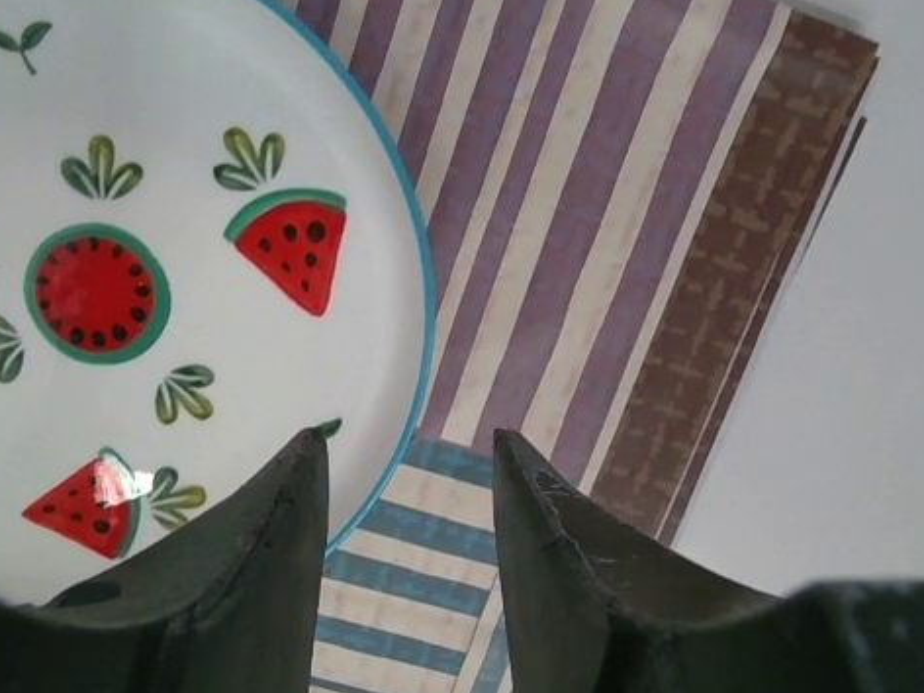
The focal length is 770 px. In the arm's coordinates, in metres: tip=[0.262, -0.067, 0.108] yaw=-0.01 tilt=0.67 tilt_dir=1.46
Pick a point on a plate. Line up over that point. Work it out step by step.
Plate: at (106, 235)
Spot straight below the gripper: (391, 362)
Error right in the picture ≈ -0.081 m
Error up in the picture ≈ 0.038 m
Picture right, in the arm's axes = (cos(yaw), sin(yaw)) = (cos(-0.01), sin(-0.01)) = (1.000, -0.010)
Picture up, in the arm's axes = (-sin(yaw), cos(yaw)) = (0.010, 1.000)
Move = error right × picture right + error up × picture up = -0.081 × (1.000, -0.010) + 0.038 × (0.010, 1.000) = (-0.081, 0.039) m
Goal = tip + move = (0.262, -0.067) + (-0.081, 0.039) = (0.181, -0.028) m
Distance to move = √((-0.081)² + 0.039²) = 0.090 m
Already lined up (within 0.02 m)? 0.090 ≥ 0.02, so no
